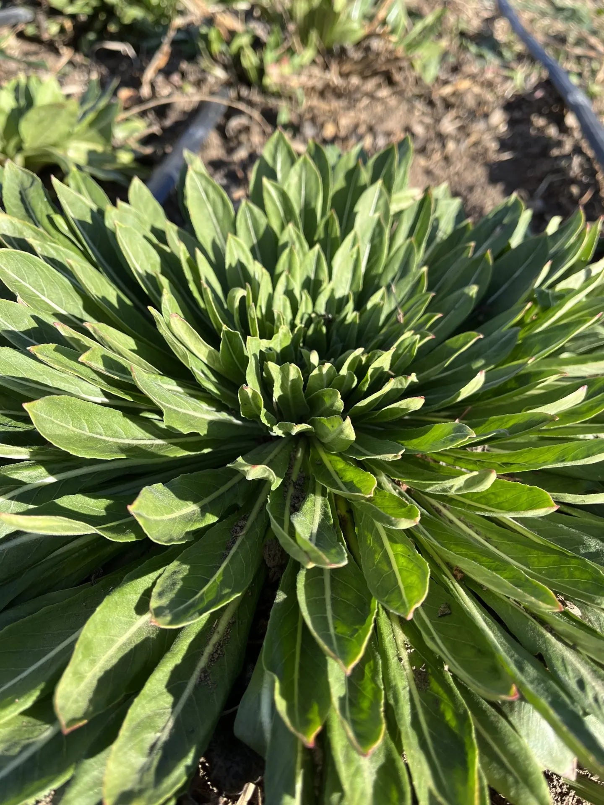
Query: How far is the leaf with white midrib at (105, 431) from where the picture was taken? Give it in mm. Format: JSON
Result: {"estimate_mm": 269}
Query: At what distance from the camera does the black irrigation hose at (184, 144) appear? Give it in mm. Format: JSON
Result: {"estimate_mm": 503}
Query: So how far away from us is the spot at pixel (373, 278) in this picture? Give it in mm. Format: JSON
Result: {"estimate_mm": 351}
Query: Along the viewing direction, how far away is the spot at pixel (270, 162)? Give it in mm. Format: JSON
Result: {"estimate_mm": 384}
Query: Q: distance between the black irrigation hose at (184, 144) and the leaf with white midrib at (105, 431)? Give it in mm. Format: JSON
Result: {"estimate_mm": 311}
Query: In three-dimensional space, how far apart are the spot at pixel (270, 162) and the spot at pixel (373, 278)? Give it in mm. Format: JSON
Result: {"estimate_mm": 97}
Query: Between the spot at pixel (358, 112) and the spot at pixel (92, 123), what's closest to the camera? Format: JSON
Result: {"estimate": "spot at pixel (92, 123)"}
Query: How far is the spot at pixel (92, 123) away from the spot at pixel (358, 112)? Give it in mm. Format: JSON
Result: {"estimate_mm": 221}
